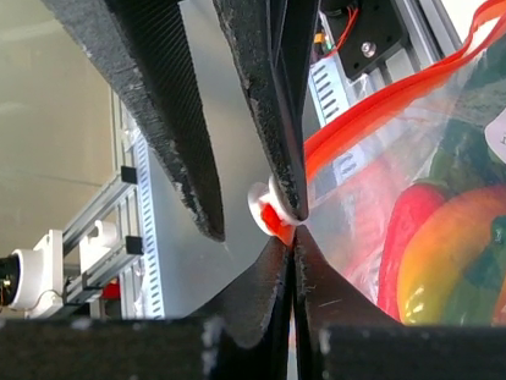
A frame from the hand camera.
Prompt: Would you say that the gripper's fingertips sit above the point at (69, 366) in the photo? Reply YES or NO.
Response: YES.

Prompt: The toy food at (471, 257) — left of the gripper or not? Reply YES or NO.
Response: NO.

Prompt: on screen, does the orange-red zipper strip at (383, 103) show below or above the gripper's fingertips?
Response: Above.

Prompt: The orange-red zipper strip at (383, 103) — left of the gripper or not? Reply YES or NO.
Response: NO.

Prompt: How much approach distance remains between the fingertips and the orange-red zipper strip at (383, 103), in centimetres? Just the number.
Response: 7.8

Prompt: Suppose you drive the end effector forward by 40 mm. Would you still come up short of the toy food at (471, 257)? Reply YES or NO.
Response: NO.

